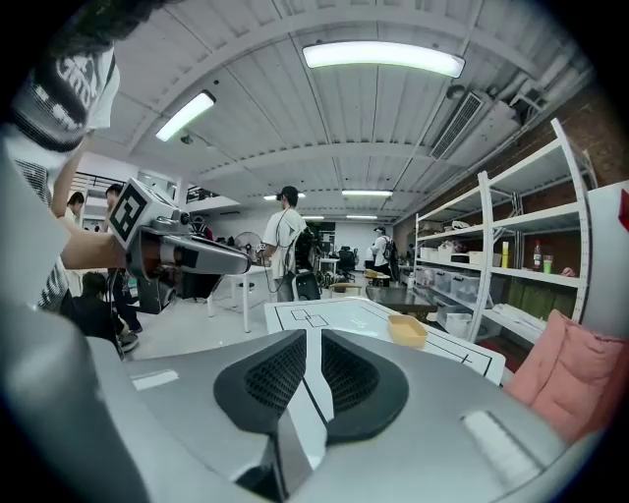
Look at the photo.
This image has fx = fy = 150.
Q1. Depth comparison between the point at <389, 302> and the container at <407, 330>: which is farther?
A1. Looks like the point at <389, 302>.

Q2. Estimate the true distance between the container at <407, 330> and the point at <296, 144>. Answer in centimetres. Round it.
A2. approx 300 centimetres

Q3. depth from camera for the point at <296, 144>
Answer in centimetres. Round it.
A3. 233 centimetres from the camera.

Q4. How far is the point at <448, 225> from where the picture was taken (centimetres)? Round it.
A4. Looks like 252 centimetres.

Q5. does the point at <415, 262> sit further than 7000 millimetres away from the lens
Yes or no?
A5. No.

